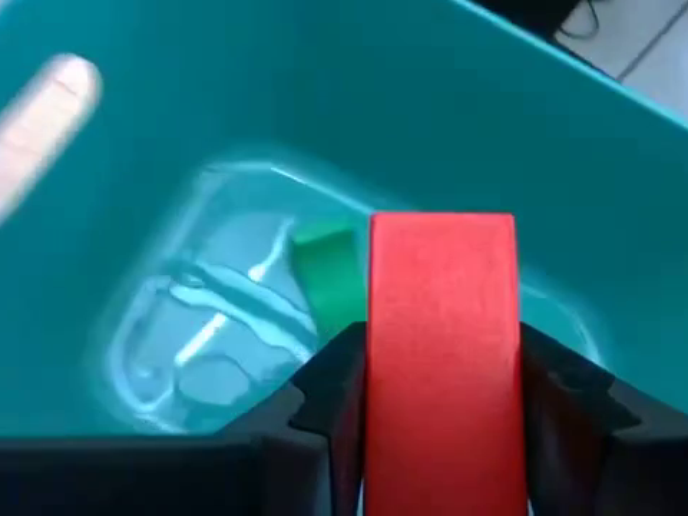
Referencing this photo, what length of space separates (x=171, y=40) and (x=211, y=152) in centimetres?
6.6

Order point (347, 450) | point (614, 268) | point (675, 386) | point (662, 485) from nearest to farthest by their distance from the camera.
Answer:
1. point (662, 485)
2. point (347, 450)
3. point (675, 386)
4. point (614, 268)

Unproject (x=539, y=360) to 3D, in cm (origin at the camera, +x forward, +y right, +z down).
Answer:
(8.0, 3.5, 1.8)

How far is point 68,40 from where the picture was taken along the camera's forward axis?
0.459 ft

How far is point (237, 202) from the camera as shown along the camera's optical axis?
241mm

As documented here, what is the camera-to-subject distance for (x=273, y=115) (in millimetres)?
233

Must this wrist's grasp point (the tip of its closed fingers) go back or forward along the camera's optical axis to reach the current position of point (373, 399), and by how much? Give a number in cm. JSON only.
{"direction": "back", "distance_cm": 2.2}

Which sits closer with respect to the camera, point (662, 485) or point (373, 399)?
point (662, 485)

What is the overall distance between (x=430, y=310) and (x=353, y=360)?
0.02 m

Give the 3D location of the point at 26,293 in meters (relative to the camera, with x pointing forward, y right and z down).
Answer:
(0.168, -0.107, 0.012)

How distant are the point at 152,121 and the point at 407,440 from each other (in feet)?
0.53

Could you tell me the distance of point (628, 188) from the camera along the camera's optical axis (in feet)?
0.56

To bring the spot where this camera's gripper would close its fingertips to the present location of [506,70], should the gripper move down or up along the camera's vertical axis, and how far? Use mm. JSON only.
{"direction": "up", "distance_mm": 85}

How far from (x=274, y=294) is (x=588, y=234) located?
15.2 centimetres

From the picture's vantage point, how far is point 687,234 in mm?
176

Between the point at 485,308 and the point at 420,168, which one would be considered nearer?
the point at 485,308

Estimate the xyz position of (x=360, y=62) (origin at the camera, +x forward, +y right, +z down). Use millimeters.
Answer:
(191, 7, -80)

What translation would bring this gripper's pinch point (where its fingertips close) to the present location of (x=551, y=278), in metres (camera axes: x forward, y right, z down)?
(0.134, 0.091, -0.008)

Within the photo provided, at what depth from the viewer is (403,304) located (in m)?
0.09

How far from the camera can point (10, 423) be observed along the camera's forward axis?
0.561 ft

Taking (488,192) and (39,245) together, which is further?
(488,192)

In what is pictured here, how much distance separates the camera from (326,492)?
0.212ft

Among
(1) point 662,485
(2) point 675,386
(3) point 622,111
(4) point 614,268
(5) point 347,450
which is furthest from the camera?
(4) point 614,268

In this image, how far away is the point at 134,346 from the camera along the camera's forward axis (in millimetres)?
215

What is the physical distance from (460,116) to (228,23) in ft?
0.32

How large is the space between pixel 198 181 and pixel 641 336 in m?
0.23

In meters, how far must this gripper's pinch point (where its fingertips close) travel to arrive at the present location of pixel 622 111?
0.11
